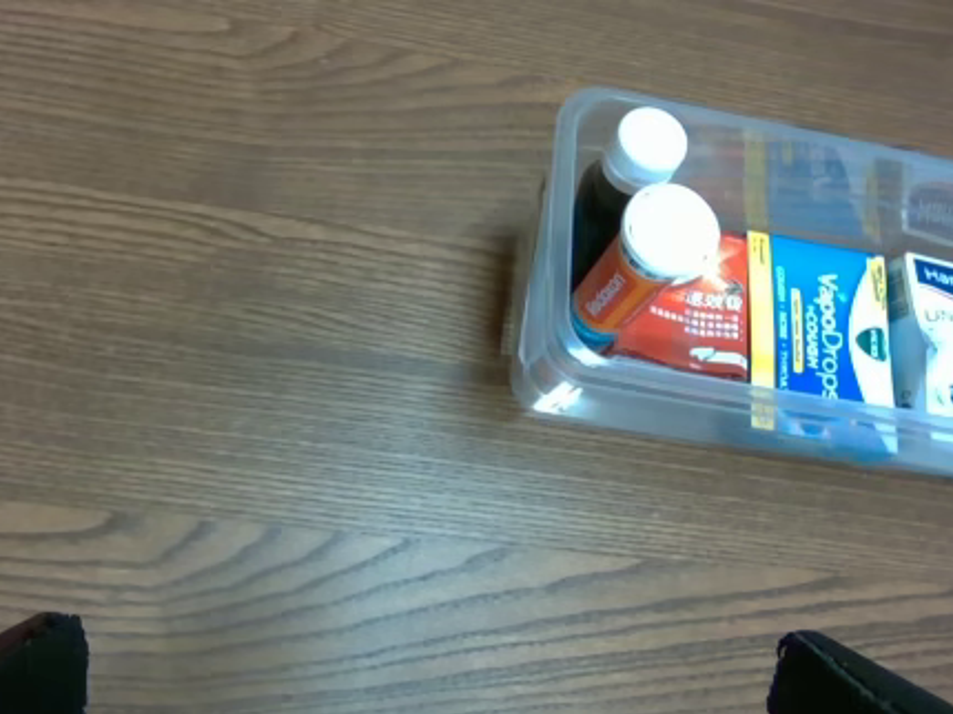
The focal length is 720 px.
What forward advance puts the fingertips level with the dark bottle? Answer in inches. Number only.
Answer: 9.0
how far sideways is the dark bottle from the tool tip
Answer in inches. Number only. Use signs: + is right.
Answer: +3.3
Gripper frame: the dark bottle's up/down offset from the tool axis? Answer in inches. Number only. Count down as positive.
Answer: -1.2
